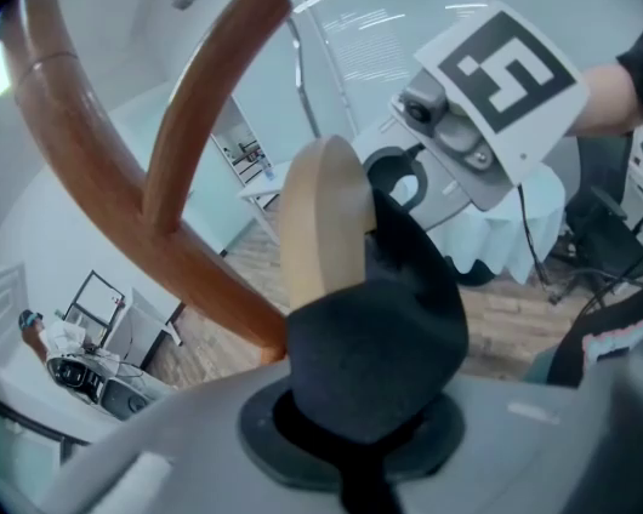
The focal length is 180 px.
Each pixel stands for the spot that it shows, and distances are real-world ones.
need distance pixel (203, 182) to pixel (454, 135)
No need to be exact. About 300 centimeters.
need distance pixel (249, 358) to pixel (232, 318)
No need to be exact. About 158 centimeters.
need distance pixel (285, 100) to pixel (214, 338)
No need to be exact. About 242 centimeters.
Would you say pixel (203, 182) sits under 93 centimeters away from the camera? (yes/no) No.
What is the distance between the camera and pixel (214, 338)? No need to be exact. About 166 centimeters.
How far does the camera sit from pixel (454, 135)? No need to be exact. About 8 centimeters.
